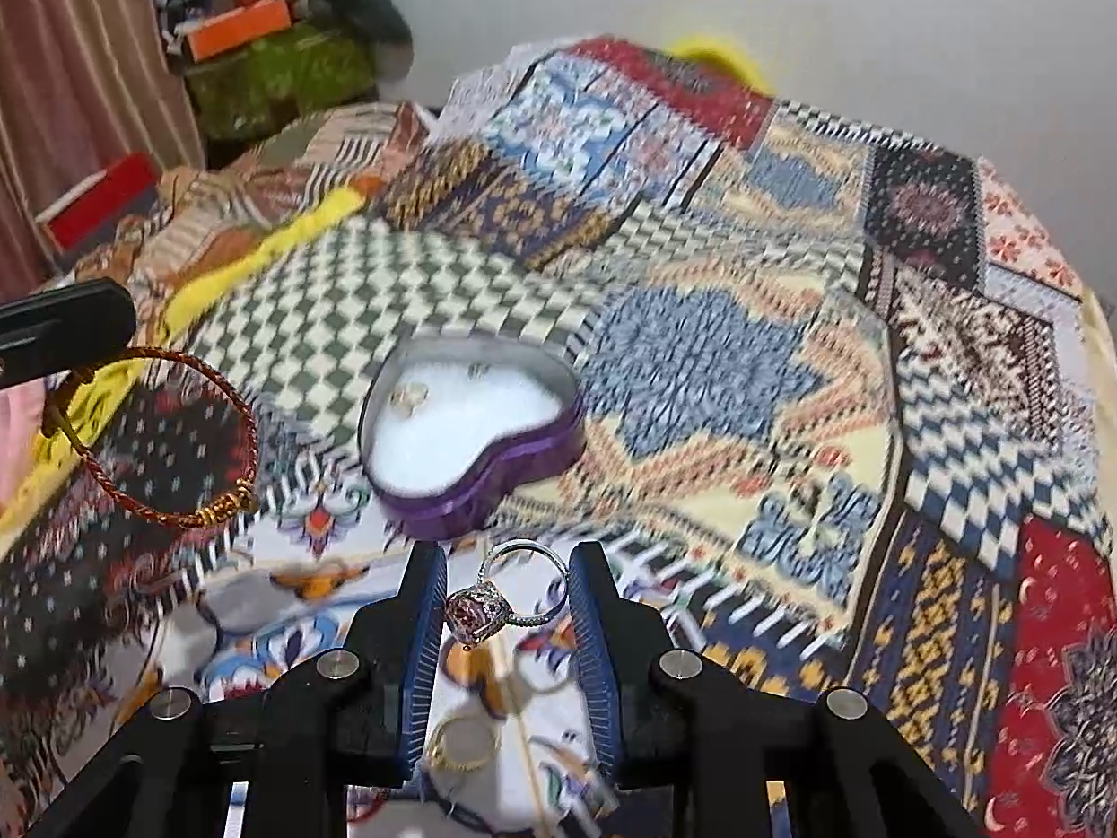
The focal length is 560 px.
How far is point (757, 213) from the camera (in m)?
0.450
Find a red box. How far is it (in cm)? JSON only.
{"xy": [100, 199], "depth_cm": 88.0}
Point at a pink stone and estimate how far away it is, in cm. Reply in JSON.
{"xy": [486, 607], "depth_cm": 12.7}
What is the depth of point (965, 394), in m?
0.253
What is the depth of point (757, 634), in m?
0.162
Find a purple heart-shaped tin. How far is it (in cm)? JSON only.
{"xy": [482, 468], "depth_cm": 21.9}
